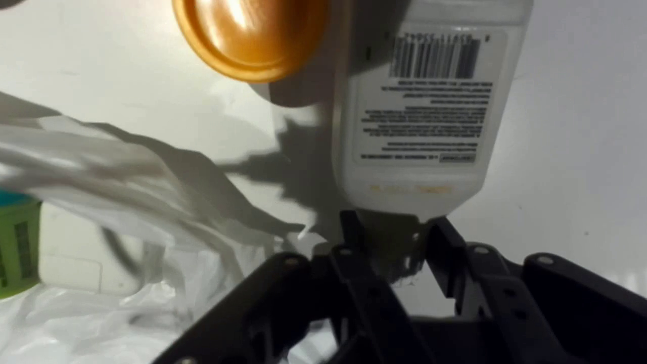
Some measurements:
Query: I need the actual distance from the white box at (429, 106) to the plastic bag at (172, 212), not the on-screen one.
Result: 9.3 cm
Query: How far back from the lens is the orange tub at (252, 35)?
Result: 13.9 cm
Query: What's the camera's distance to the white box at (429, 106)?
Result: 11.9 cm
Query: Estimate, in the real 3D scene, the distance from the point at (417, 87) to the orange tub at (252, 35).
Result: 6.5 cm
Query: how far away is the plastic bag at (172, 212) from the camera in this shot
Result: 12.6 cm
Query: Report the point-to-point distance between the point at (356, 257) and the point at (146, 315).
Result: 14.0 cm
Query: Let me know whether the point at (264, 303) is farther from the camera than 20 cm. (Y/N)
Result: N
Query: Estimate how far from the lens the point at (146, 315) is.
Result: 20.0 cm
